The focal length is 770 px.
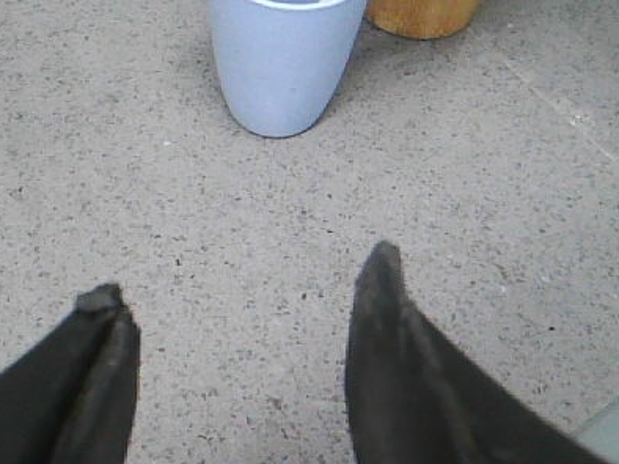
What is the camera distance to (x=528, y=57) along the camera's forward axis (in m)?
0.47

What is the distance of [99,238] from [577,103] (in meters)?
0.28

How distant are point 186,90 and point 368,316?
330 millimetres

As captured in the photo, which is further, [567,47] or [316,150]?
[567,47]

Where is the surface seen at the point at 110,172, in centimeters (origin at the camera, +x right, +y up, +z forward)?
(-10.3, 3.1, 39.4)

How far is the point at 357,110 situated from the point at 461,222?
0.09m

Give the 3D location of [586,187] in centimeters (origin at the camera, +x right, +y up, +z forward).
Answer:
(14.7, 2.4, 42.1)

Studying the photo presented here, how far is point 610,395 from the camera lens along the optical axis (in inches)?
14.18

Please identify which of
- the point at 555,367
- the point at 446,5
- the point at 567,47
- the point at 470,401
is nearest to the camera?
the point at 470,401

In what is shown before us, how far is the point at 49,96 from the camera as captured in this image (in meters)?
0.42

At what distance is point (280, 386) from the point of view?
344 mm

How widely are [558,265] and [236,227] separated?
0.16m

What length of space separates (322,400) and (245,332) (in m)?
0.04

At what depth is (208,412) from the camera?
33.4 cm

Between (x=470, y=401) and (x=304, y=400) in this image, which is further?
(x=304, y=400)

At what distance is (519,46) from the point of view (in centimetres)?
47.6

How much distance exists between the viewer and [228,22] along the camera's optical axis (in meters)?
0.34

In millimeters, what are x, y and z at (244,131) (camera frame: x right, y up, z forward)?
(-36, 55, 417)

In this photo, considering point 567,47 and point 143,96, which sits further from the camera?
point 567,47

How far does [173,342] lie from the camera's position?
34.9 centimetres

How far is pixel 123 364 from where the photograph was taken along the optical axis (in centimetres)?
10.7

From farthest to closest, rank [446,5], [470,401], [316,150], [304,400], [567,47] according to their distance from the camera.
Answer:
[567,47], [446,5], [316,150], [304,400], [470,401]

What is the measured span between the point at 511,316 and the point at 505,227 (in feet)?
0.16
